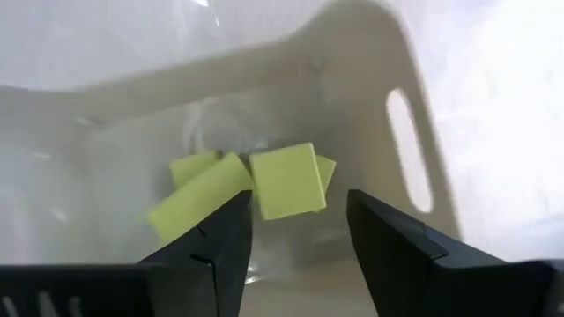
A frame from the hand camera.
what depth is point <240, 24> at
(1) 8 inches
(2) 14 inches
1
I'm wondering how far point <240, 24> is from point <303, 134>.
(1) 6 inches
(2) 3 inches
2
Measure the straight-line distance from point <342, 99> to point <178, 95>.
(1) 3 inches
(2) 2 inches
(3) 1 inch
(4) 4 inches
4
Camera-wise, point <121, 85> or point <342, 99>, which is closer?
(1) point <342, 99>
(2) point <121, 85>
2
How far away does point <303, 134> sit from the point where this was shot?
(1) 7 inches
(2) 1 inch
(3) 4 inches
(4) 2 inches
1
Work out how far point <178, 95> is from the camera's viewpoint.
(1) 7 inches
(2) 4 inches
1
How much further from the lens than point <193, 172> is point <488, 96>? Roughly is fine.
1 inch.
